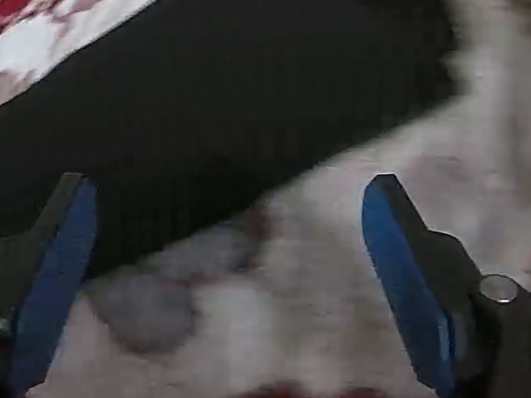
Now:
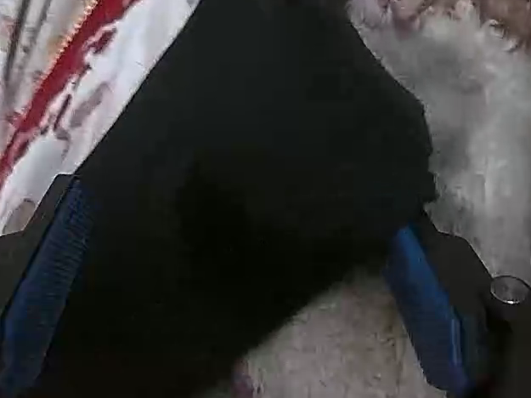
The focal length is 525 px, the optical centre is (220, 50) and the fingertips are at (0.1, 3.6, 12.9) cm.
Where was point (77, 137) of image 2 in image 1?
[83, 19]
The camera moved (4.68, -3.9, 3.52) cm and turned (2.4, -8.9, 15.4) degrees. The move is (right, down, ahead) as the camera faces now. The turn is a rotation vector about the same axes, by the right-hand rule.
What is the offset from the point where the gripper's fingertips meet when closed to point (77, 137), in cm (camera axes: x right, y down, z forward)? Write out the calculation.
In image 1: (83, 19)
Lens distortion: small
With the camera's turn undone = (83, 19) rotated by (-2.4, 8.9, -15.4) degrees = (166, 67)
Parallax in x = 166 - 77 = 89 px
Pixels from centre = 166 - 220 = -54 px
Depth = (focal length * move right - pixels from centre * move ahead) / parallax = (525 * 4.68 - (-54) * 3.52) / 89 = (2457 - (-190.08)) / 89 = 2647.08 / 89 = 29.7 cm
Right of the camera ≈ -8.4 cm
Down from the camera ≈ 5.1 cm
Offset = (right, down, depth) - fingertips = (-8.4, 5.1, 29.7) - (0.1, 3.6, 12.9) = (-8.5, 1.5, 16.8) cm
If I closed now, would that point be between the fingertips? no
